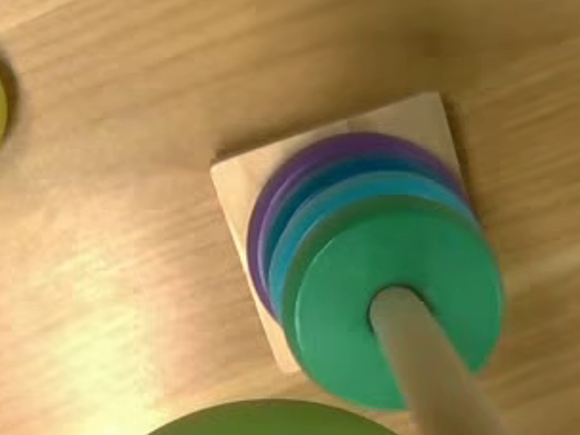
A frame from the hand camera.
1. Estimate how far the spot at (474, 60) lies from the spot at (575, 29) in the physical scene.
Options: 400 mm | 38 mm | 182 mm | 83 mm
38 mm
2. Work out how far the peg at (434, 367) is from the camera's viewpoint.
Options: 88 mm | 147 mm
147 mm
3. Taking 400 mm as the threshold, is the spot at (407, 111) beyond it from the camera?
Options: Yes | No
No
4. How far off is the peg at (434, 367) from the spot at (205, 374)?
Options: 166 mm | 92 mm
166 mm
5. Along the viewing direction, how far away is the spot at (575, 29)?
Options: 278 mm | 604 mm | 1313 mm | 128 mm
278 mm
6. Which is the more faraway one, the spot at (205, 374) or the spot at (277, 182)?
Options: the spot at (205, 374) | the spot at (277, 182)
the spot at (205, 374)
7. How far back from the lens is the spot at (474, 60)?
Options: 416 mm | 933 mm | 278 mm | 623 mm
278 mm
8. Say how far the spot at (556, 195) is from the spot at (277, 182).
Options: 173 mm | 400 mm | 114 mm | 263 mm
114 mm
